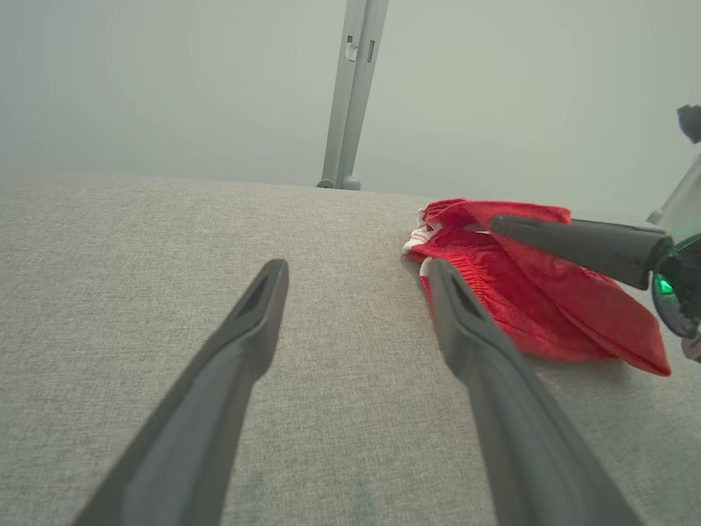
the point at (605, 198) depth estimate (inches): 37.9
range to the point at (59, 57) (inches): 20.1
range to the point at (385, 126) (inches): 27.8
the point at (464, 131) rearward offset from the point at (326, 411) (inches): 22.2
Distance (the point at (326, 411), the point at (59, 57)) (inches): 26.1
the point at (152, 296) range from camera (inches): 8.8
